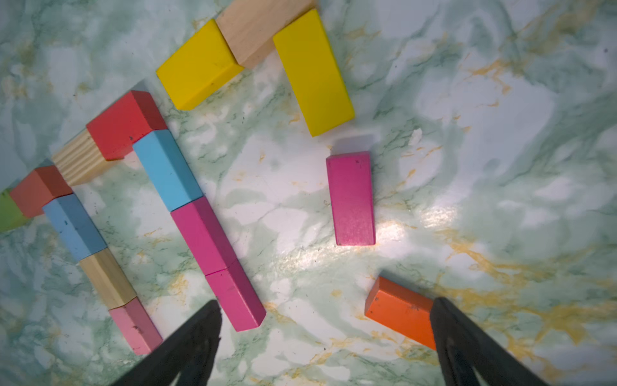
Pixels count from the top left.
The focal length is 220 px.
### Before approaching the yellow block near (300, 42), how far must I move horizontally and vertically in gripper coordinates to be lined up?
Left 1cm and up 10cm.

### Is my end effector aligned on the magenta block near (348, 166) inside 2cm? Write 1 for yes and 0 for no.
0

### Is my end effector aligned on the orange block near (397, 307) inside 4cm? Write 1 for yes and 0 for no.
0

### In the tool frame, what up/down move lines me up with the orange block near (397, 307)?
Down 6cm.

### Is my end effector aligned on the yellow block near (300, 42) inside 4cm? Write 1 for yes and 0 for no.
0

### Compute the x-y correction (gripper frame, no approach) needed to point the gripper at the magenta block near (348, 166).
Right 2cm and up 4cm.

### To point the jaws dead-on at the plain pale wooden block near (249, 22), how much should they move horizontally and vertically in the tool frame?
Left 4cm and up 11cm.

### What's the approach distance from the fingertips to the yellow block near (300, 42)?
9cm.

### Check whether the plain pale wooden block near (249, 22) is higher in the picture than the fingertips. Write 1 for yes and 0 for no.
1.

